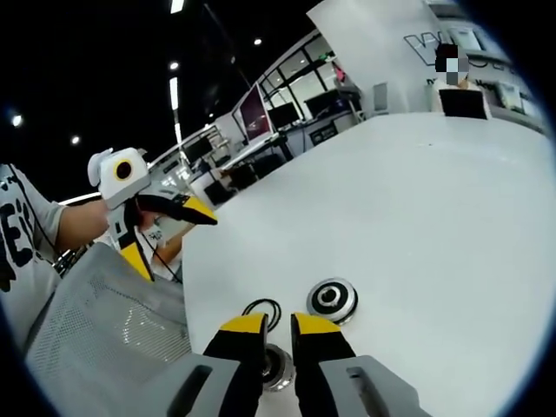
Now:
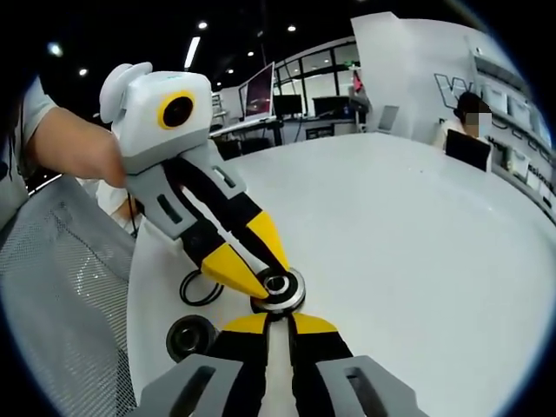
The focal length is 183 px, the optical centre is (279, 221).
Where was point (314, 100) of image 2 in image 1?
[307, 102]
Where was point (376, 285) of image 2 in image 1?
[415, 272]
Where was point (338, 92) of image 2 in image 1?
[325, 87]
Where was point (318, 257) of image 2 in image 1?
[357, 261]
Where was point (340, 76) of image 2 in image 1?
[321, 71]
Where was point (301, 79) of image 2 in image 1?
[287, 86]
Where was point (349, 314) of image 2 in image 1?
[396, 306]
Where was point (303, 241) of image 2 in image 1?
[340, 250]
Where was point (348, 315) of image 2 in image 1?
[396, 307]
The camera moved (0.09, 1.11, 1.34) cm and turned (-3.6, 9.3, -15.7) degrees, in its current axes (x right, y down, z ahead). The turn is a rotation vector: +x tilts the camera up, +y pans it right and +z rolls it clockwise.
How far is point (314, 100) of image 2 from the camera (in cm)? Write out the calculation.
Same point in image 1: (307, 102)
Lens distortion: too large to triangulate
Depth ~ 283.1 cm
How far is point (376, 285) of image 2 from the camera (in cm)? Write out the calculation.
Same point in image 1: (415, 272)
Lens distortion: too large to triangulate
Depth ~ 13.6 cm
